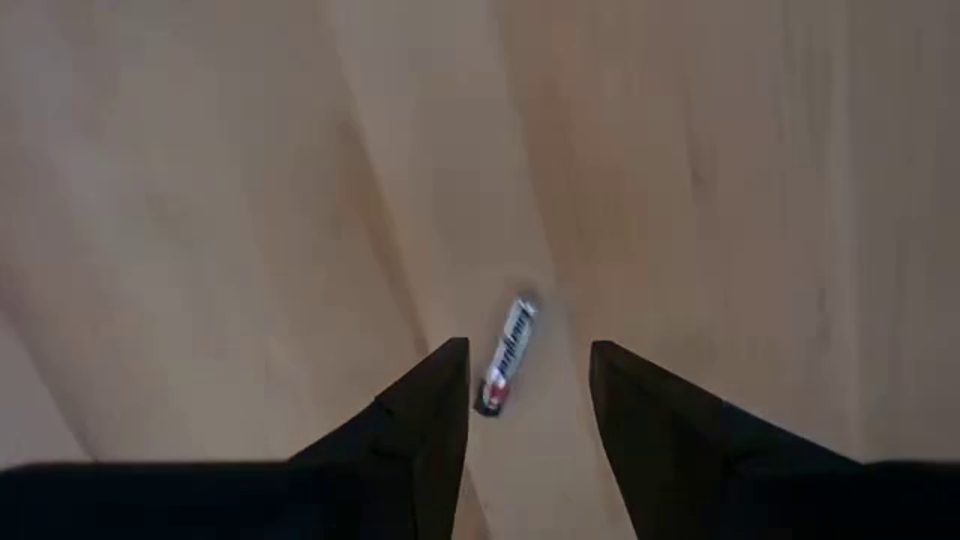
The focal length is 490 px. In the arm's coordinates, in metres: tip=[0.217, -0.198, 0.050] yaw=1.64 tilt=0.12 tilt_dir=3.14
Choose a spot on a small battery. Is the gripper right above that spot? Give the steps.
Small battery: pixel (518, 329)
Spot straight below the gripper: (512, 290)
Offset right in the picture ≈ 0.002 m
Offset up in the picture ≈ -0.015 m
Picture right, in the arm's axes = (cos(yaw), sin(yaw)) = (cos(1.64), sin(1.64)) = (-0.069, 0.998)
Picture up, in the arm's axes = (-sin(yaw), cos(yaw)) = (-0.998, -0.069)
Move = offset right × picture right + offset up × picture up = 0.002 × (-0.069, 0.998) + (-0.015) × (-0.998, -0.069) = (0.015, 0.003) m
Target = tip + move = (0.217, -0.198) + (0.015, 0.003) = (0.232, -0.195) m
Length of the move = √(0.015² + 0.003²) = 0.015 m
Lined up (within 0.02 m)? 0.015 < 0.02, so yes
